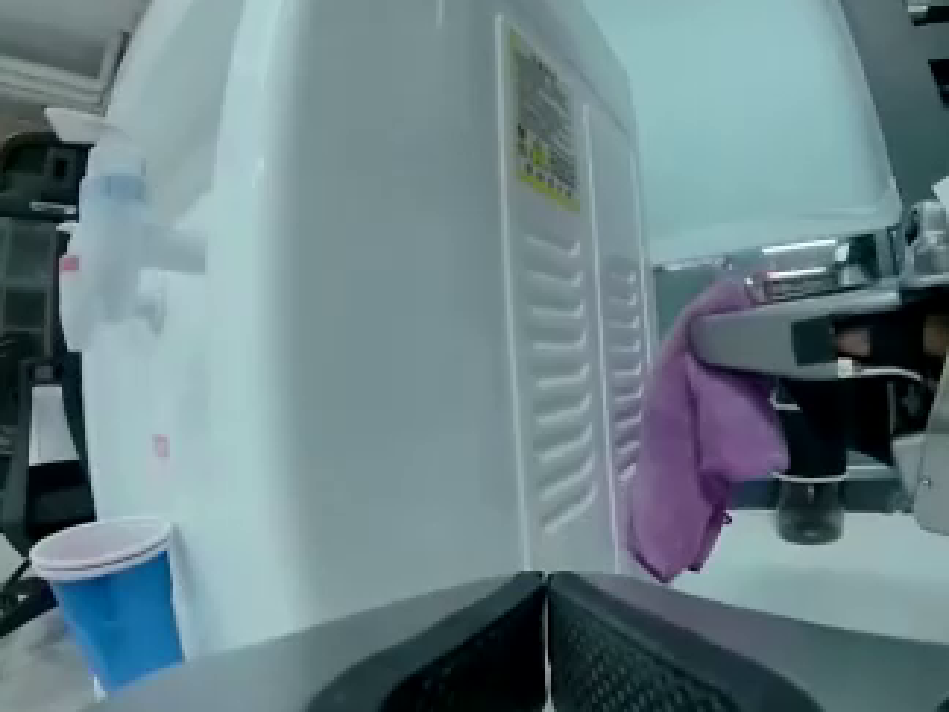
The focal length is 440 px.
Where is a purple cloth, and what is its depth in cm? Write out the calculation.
Location: (704, 435)
Edge pixels: (642, 424), (782, 443)
Span in pixels = sqrt((782 - 642)**2 + (443 - 424)**2) = 141 px
Actual span ~ 6.8 cm
Depth = focal length * actual span / span in pixels = 440 * 6.8 / 141 = 21.2 cm
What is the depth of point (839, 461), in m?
0.44
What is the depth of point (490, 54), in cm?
14.1
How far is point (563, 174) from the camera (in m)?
0.19
